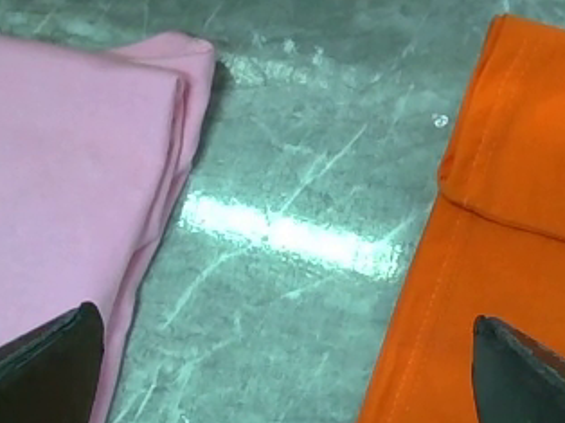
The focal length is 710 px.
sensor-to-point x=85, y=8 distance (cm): 35.7
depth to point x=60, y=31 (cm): 35.7
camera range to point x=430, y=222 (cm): 31.3
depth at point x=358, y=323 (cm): 31.3
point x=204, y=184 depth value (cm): 33.4
